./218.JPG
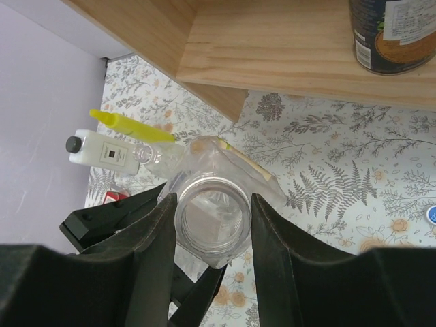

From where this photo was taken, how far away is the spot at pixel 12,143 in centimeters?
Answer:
66.2 centimeters
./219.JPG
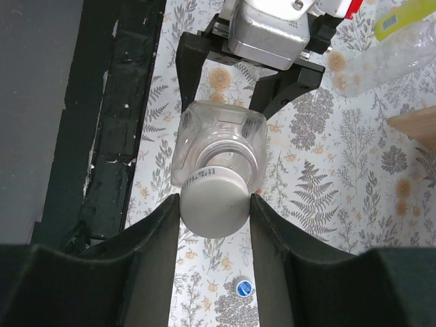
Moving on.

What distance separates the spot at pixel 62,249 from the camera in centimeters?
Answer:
41.2 centimeters
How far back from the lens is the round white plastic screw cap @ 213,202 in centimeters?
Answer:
15.1 centimeters
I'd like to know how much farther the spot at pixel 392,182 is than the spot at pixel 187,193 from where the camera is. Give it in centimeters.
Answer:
38.4 centimeters
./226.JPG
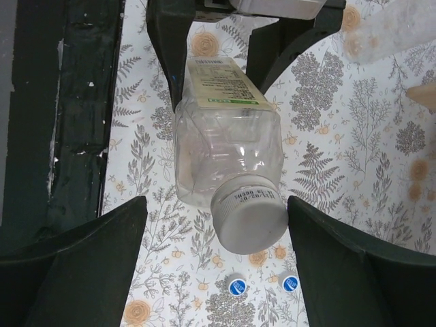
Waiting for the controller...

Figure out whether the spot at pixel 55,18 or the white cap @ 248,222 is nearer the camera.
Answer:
the white cap @ 248,222
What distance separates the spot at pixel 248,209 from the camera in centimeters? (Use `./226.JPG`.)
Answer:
13.4 centimeters
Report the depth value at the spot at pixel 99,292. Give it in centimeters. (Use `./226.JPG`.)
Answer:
9.1 centimeters
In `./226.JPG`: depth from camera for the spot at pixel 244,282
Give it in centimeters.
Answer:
41.3 centimeters
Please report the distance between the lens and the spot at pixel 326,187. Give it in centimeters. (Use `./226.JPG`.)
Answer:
44.0 centimeters
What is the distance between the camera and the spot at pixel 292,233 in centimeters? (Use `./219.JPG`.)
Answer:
9.1 centimeters
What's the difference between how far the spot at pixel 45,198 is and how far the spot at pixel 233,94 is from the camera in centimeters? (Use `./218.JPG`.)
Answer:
19.8 centimeters
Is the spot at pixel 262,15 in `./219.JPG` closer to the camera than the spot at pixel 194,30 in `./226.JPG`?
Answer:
yep
